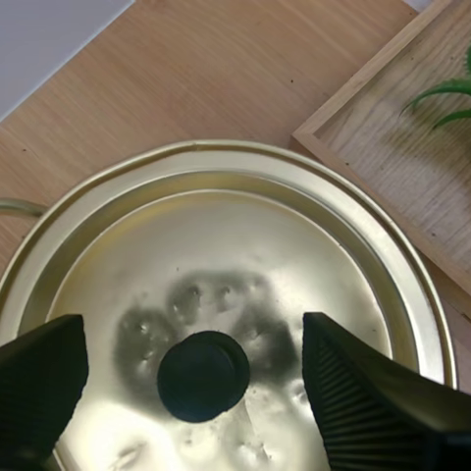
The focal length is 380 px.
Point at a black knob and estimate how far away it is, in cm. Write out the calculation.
Pixel: (202, 375)
Endpoints: (182, 340), (222, 411)
Apparent span = √((222 - 182)² + (411 - 340)²) = 81 px
Real span ≈ 2.3 cm
Depth = focal length × real span / apparent span = 380 × 2.3 / 81 = 10.8 cm
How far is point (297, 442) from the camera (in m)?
0.129
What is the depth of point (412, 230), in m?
0.189
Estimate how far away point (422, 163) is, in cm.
20.9
